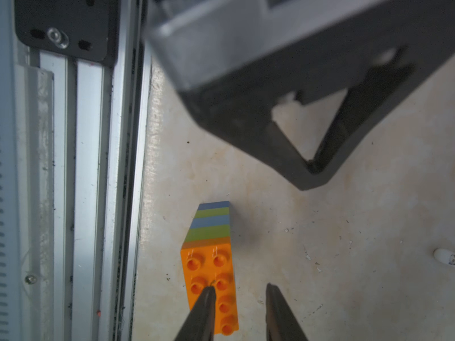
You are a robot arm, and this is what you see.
The horizontal offset in the image from the tool tip to the orange oblong plastic brick seen at <206, 251> is 2.1 centimetres left.
The forward distance from the fingertips along the gripper's axis to the metal spoon seen at <445, 256> is 10.6 centimetres.
The lateral correction needed for the metal spoon seen at <445, 256> is to the right.
The axial distance from the jaws to the orange oblong plastic brick seen at <206, 251> is 2.0 centimetres.
